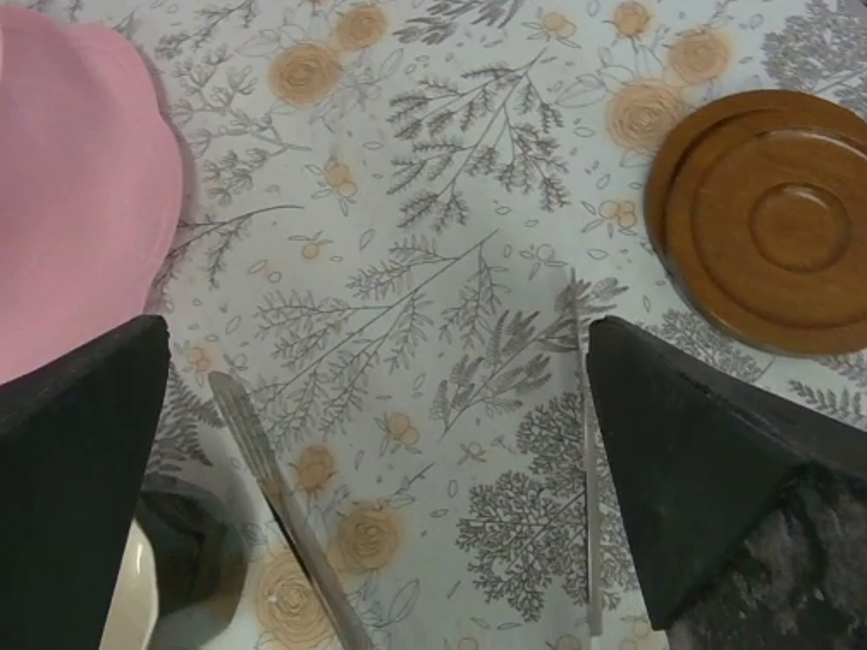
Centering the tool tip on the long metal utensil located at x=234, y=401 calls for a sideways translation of 0.07 m to the left.
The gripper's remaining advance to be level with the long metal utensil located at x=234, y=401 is 0.09 m.
